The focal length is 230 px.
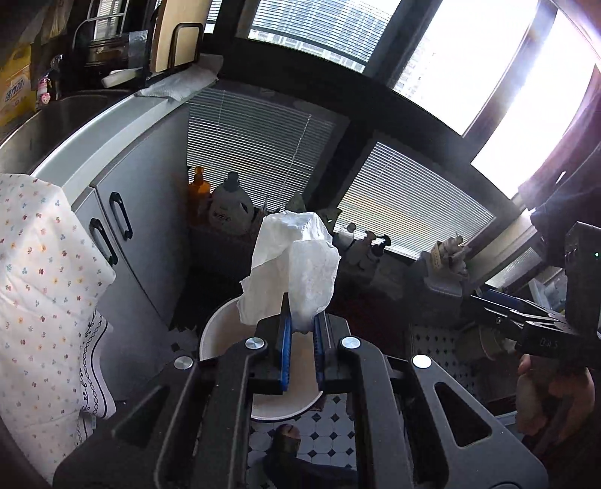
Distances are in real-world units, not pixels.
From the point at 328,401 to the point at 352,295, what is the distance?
0.549 meters

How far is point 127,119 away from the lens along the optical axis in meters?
0.255

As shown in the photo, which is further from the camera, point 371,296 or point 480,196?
point 371,296

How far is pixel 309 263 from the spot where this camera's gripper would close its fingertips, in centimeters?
2.9

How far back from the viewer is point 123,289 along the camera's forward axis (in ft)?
1.295

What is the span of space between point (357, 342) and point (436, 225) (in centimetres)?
97.2

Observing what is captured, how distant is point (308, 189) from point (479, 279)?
2.953 feet

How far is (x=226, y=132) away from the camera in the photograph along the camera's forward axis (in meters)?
0.653

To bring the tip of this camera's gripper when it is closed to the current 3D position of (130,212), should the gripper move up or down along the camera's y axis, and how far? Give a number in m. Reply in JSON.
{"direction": "up", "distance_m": 0.091}

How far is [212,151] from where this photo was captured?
0.705 meters

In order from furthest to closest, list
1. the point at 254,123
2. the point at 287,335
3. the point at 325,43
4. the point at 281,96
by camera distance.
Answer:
the point at 254,123, the point at 281,96, the point at 325,43, the point at 287,335

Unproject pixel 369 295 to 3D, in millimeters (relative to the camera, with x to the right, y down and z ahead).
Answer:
(323, 253, 1032)

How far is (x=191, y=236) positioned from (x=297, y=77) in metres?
0.689

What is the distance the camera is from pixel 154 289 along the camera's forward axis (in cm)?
59.2

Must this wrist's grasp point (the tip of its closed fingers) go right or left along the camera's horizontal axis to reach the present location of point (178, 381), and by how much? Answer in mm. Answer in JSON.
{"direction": "left", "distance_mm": 37}

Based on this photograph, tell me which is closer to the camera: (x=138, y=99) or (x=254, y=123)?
(x=138, y=99)

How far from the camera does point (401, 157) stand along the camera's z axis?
2.161ft

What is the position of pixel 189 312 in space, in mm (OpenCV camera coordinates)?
(-523, 333, 962)

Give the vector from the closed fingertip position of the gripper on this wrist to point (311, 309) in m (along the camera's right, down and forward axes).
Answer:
(0.006, -0.001, -0.020)

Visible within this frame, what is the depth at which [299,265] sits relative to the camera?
113 millimetres

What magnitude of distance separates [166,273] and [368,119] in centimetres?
79.3

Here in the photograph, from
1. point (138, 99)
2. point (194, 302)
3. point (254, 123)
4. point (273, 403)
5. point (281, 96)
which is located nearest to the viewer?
point (138, 99)

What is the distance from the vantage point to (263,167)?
75.0 cm

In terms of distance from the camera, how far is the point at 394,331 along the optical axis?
4.077ft

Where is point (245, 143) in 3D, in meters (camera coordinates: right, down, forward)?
(-0.178, -0.312, 0.685)

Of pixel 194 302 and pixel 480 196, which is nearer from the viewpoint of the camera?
pixel 480 196

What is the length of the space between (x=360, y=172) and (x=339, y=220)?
22.6 cm
